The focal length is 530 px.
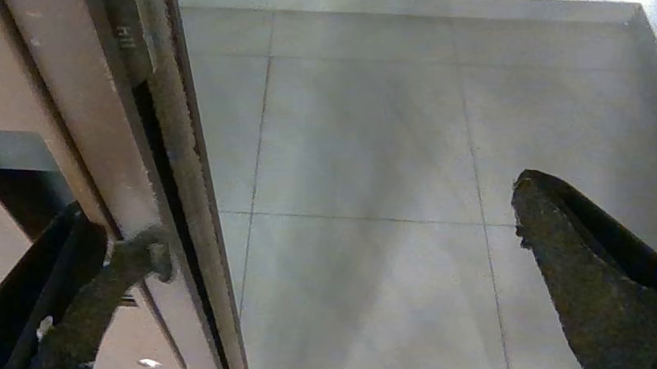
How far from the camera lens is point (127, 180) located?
18.4cm

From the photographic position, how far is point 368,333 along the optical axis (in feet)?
4.101

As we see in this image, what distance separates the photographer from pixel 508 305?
130.6 centimetres

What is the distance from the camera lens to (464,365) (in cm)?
122.2

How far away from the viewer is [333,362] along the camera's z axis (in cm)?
121.2

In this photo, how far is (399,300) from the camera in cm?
129.9

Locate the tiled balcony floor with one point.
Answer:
(392, 242)

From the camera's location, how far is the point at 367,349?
1231mm

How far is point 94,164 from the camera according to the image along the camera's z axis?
0.179 metres
